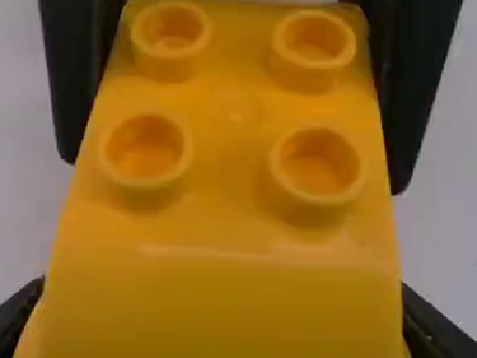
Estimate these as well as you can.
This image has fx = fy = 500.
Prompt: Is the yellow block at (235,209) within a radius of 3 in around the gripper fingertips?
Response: yes

